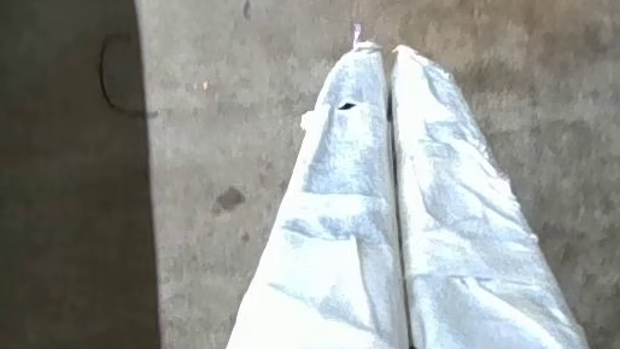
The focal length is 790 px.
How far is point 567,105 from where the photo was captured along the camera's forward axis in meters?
0.730

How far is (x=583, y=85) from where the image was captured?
2.413 feet

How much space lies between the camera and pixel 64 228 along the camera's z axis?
689 mm

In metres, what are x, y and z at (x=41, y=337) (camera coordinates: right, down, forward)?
(-0.224, 0.135, 0.661)

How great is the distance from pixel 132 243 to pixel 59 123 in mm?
135

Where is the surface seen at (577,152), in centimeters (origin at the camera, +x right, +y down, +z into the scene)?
(24.6, -2.0, 71.6)

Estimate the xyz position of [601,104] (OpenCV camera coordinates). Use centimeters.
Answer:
(27.5, -6.6, 73.0)

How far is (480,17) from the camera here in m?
0.757

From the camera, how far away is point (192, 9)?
0.757m

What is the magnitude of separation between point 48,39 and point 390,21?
0.332m

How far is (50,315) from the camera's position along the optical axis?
0.667 m

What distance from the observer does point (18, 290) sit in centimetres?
67.2

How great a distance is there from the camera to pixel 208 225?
693mm

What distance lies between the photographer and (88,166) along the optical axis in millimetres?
707

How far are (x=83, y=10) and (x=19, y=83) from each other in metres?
0.095
